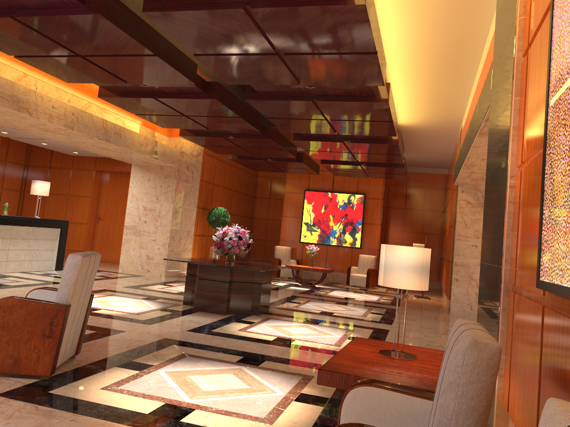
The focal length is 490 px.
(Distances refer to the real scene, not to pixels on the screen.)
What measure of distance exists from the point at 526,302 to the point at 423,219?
1488 centimetres

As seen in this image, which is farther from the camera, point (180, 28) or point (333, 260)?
point (333, 260)

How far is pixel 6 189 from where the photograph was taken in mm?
14530

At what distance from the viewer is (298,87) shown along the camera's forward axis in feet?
22.9

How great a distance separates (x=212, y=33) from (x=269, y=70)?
3.69ft

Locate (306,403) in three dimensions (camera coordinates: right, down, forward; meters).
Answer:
(0.16, 1.61, 3.79)

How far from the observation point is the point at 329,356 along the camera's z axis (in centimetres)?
541

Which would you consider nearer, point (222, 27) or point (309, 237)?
point (222, 27)

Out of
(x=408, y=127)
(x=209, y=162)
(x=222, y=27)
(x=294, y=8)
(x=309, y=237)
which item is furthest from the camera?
(x=309, y=237)

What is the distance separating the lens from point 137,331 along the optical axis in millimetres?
5718

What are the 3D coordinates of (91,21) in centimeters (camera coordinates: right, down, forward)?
(-201, -179, 513)

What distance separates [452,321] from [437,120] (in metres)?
4.44

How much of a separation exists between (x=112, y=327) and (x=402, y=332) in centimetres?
420

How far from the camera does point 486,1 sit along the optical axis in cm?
570

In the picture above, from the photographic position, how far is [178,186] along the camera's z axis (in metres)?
12.4

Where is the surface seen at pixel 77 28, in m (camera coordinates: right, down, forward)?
(-2.25, -1.80, 5.34)

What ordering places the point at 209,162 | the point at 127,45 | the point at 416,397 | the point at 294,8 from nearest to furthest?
the point at 416,397 → the point at 294,8 → the point at 127,45 → the point at 209,162

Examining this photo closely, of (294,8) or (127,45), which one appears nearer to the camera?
(294,8)

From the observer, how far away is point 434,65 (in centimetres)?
781

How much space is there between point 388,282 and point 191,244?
1059cm

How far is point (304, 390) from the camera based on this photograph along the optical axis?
4123 mm

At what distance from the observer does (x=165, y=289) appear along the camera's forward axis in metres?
9.69

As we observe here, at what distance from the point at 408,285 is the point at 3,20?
5.04 m
